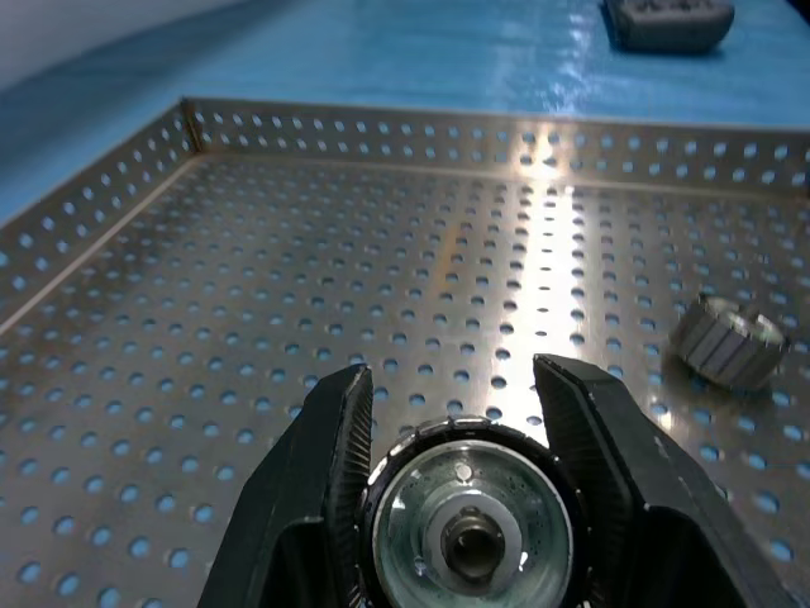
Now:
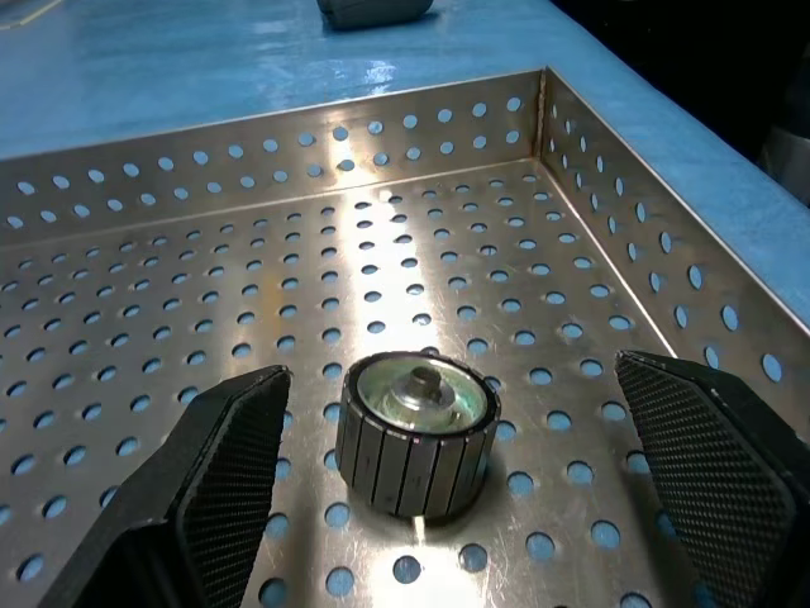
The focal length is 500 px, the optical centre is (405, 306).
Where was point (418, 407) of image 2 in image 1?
[746, 326]
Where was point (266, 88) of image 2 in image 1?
[564, 89]
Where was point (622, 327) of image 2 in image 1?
out of view
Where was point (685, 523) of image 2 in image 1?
on the gripper
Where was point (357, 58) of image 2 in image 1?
[644, 80]
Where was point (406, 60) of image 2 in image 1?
[690, 90]
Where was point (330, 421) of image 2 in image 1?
[645, 330]
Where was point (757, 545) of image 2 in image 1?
on the gripper
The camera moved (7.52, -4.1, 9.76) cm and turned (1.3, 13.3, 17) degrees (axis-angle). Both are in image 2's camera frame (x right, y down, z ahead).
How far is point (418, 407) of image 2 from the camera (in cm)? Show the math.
In image 1: (746, 326)
Lens distortion: small
Without the rotation = (746, 326) rotated by (-1.3, -13.3, -17) degrees = (592, 261)
Disparity in x = 592 - 418 = 174 px
Pixels from centre = 592 - 405 = 187 px
Depth = (focal length × move right - pixels from centre × move ahead) / disparity = (500 × 7.52 - 187 × 9.76) / 174 = (3760 - 1825.12) / 174 = 1934.88 / 174 = 11.1 cm
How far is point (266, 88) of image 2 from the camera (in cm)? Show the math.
In image 1: (564, 89)
Lens distortion: small
Without the rotation = (564, 89) rotated by (-1.3, -13.3, -17) degrees = (379, 90)
Disparity in x = 379 - 266 = 113 px
Pixels from centre = 379 - 405 = -26 px
Depth = (focal length × move right - pixels from centre × move ahead) / disparity = (500 × 7.52 - (-26) × 9.76) / 113 = (3760 - (-253.76)) / 113 = 4013.76 / 113 = 35.5 cm
